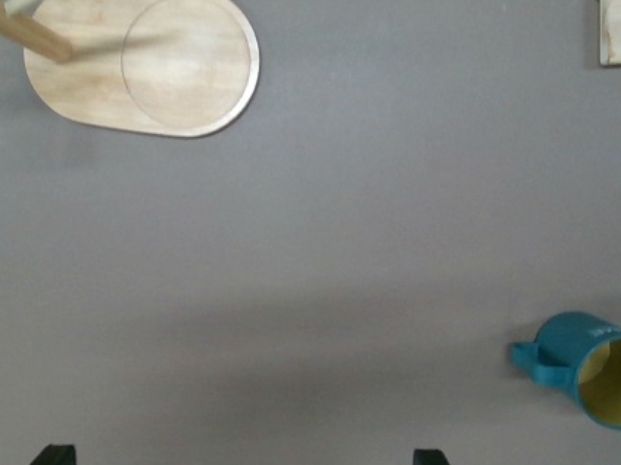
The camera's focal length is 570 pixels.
Looking down the gripper's axis, how far ahead of the tips is the rack at (146,58)? Answer in mm. Just the number.
380
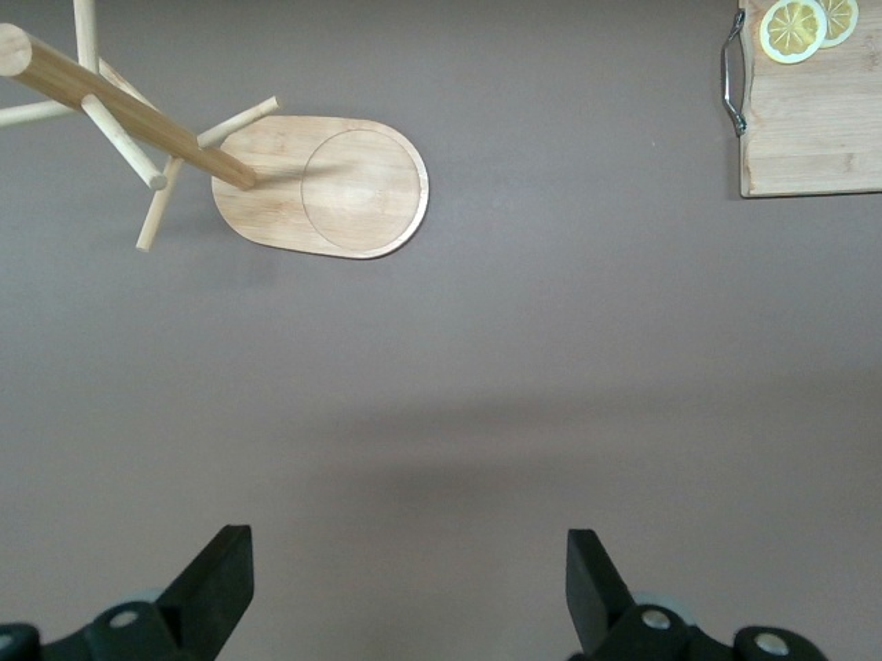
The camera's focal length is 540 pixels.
Looking down the gripper's axis, how far ahead of the tips is the rack at (172,135)? Answer in mm. Just the number.
230
